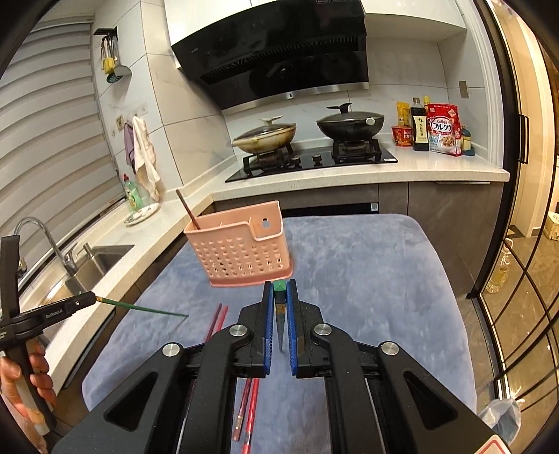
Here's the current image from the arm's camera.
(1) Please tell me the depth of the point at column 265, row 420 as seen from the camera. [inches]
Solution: 8.1 in.
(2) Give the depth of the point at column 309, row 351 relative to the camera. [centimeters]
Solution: 7.0 cm.
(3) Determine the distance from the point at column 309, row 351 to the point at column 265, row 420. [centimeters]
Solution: 24.6 cm.
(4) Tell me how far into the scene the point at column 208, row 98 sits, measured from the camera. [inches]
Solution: 41.9 in.
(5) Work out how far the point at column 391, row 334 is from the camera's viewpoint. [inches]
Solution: 10.8 in.
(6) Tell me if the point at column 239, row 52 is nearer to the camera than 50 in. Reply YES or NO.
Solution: YES.
